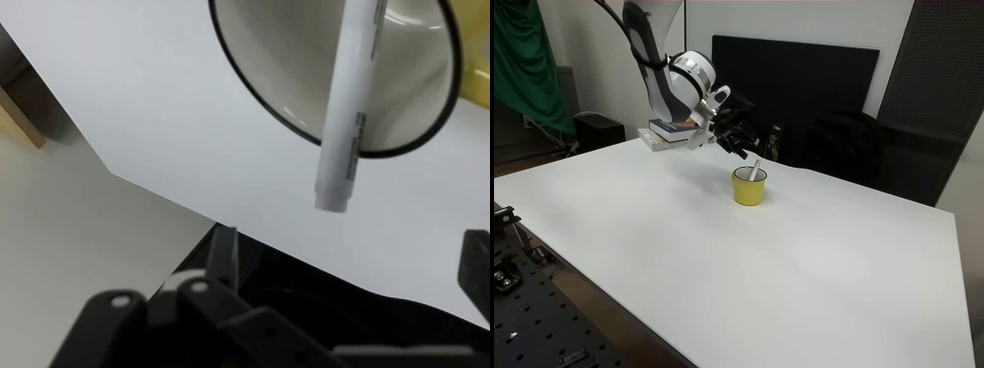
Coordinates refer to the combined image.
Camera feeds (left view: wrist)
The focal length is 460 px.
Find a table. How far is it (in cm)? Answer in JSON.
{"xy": [138, 85], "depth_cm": 46.5}
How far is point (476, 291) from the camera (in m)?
0.149
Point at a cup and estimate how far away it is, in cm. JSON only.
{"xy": [282, 47], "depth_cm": 20.3}
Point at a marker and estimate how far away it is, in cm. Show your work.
Pixel: (354, 68)
Opposite edges: (331, 83), (371, 89)
Apparent size = √((371 - 331)² + (89 - 83)²) = 40 px
True size ≈ 1.6 cm
Depth = focal length · true size / apparent size = 460 · 1.6 / 40 = 18.4 cm
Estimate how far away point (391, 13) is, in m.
0.224
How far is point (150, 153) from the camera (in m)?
0.590
